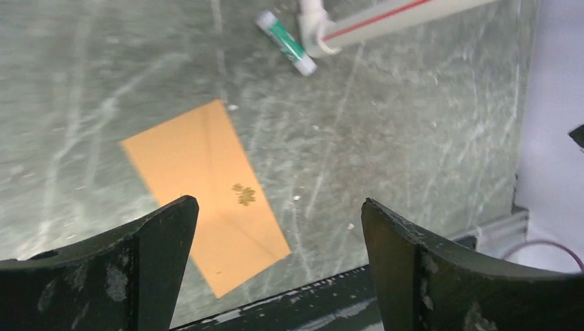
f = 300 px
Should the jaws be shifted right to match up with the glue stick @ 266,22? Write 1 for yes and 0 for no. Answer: 0
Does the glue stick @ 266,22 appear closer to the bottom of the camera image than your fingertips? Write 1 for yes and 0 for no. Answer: 0.
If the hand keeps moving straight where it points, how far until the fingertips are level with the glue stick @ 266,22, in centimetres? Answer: Approximately 24.4 cm.
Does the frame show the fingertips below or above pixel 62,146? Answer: Below.
